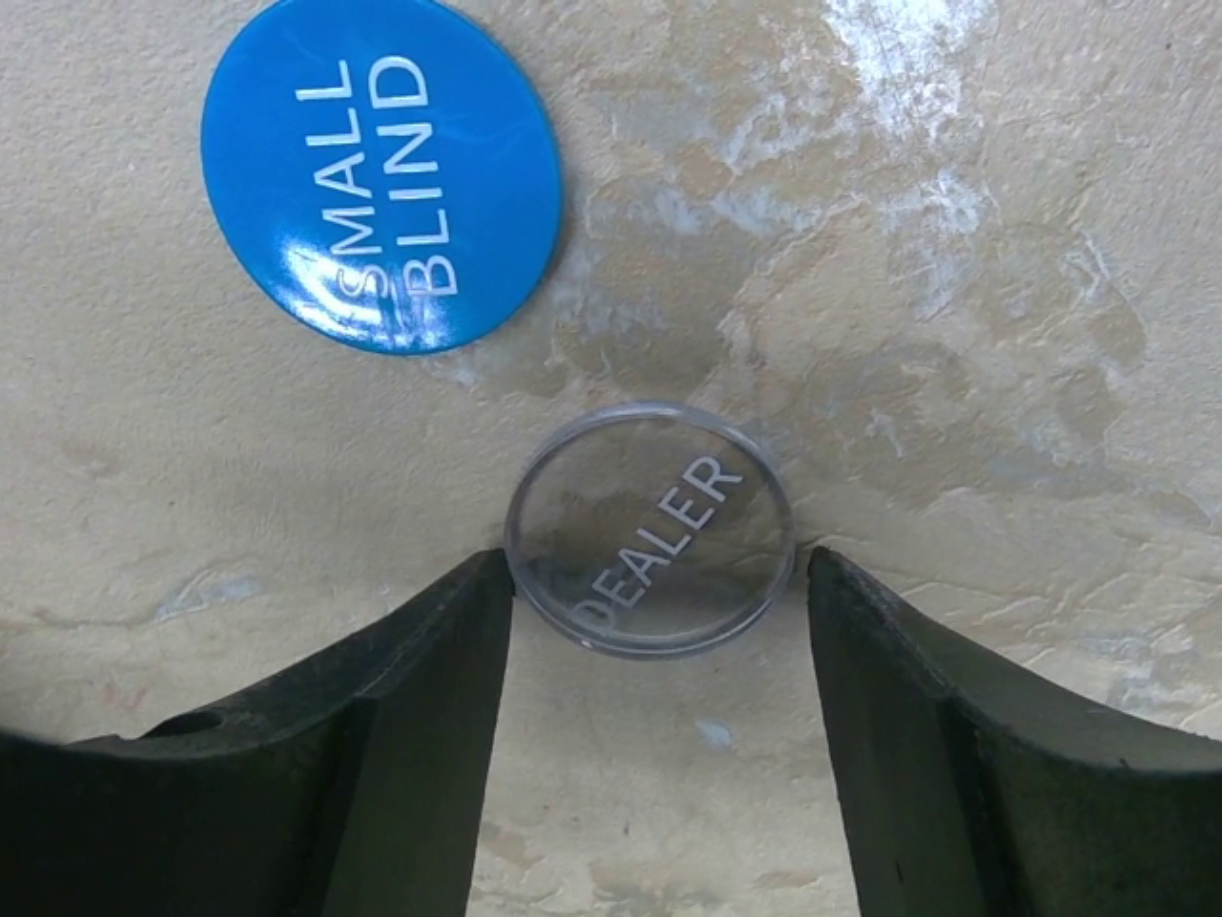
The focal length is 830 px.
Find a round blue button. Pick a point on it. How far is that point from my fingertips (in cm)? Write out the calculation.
Where the fingertips would meet: pixel (655, 617), depth ≈ 14.8 cm
Round blue button: pixel (379, 142), depth ≈ 11.3 cm
Ahead = object depth − fingertip depth = 11.3 − 14.8 = -3.5 cm
Right of the fingertips ≈ -3.7 cm
Down from the fingertips ≈ -7.1 cm
Distance = √(ahead² + right² + down²) = √((-3.5)² + (-3.7)² + (-7.1)²) = 8.7 cm
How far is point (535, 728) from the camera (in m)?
0.170
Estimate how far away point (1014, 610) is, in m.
0.156
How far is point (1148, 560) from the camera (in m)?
0.150
